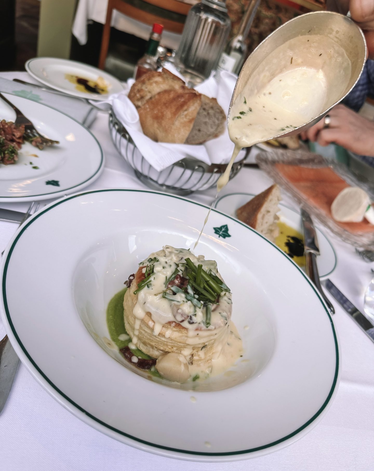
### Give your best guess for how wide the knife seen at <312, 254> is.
0.018 metres.

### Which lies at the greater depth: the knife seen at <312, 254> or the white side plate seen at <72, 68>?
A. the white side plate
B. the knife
A

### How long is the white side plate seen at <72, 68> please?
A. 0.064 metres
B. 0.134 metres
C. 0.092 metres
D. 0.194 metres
D

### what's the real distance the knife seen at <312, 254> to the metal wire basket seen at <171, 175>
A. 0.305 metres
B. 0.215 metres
B

